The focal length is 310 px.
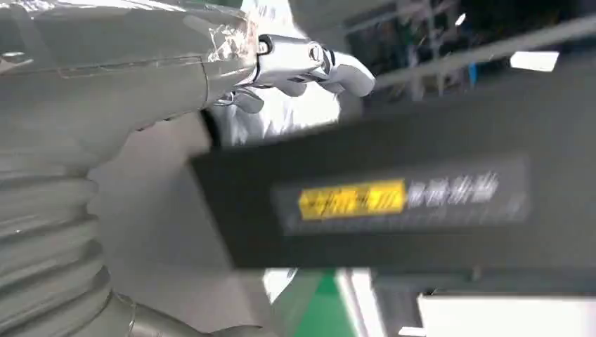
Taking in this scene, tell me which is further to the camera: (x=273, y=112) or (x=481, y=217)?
(x=273, y=112)

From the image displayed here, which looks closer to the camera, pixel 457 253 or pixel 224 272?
pixel 457 253

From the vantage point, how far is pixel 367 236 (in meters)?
0.312

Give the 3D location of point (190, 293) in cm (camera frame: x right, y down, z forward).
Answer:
(-11.9, 13.8, 34.0)

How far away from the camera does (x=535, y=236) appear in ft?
0.834

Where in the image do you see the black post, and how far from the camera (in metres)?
(393, 203), 0.288 metres

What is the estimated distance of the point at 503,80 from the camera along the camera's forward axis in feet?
0.732

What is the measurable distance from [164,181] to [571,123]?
0.360 meters

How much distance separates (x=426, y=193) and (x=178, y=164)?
0.870 feet

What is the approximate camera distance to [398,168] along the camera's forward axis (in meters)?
0.274

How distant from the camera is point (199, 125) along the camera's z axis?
0.391m

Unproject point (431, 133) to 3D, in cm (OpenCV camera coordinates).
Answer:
(11.2, -3.1, 25.2)

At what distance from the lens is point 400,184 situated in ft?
0.915

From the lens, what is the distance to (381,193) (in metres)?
0.289

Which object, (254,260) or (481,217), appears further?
(254,260)

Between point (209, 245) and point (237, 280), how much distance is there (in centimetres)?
7.5

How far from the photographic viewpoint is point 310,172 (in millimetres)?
308

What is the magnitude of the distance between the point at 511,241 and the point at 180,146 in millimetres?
348
